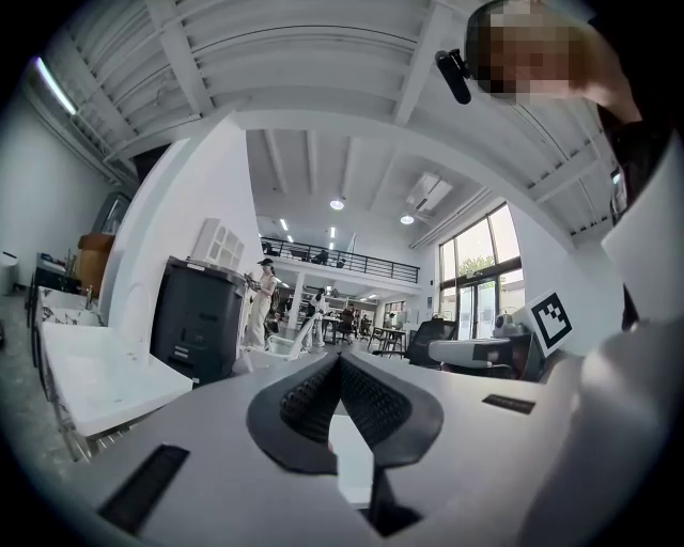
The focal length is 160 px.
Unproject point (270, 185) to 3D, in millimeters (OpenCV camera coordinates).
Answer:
(-2938, -3859, 6157)

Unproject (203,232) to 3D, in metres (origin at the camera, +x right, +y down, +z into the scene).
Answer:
(-1.981, -0.618, 1.917)

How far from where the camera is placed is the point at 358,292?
23.079ft

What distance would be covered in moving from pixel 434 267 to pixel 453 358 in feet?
22.38

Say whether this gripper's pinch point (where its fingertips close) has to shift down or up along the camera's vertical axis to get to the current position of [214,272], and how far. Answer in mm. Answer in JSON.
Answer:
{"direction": "up", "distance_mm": 63}

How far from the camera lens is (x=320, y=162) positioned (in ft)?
17.67

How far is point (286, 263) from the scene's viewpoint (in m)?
6.35

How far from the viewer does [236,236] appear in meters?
2.56

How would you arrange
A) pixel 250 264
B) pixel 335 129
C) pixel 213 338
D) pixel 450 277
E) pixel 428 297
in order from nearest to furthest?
pixel 213 338
pixel 335 129
pixel 250 264
pixel 450 277
pixel 428 297

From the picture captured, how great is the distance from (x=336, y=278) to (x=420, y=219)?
13.501 feet

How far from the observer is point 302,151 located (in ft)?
16.24

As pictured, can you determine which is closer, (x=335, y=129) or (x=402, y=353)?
(x=335, y=129)

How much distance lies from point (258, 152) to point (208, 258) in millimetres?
5194

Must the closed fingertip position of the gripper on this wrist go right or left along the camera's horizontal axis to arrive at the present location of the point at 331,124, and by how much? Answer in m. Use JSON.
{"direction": "left", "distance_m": 0.067}

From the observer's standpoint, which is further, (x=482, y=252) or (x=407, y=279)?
(x=407, y=279)

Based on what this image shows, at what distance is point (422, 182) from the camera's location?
4369 millimetres

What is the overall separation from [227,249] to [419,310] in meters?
6.69

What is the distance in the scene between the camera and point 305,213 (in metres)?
7.18

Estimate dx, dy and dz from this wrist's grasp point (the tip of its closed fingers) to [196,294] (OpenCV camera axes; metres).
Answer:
(-0.937, 0.076, 0.735)

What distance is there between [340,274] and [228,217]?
4.57m

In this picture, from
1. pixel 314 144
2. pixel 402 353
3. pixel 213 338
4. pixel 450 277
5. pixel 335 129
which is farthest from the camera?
pixel 450 277

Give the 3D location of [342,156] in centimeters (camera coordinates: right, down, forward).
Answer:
(12.7, -424.0, 503.3)

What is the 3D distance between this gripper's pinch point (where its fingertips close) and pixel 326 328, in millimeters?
5482

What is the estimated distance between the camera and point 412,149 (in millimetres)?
1101

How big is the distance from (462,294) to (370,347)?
137.25 inches

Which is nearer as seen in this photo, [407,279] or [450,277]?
[450,277]

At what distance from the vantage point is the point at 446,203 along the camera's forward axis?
509.1 centimetres
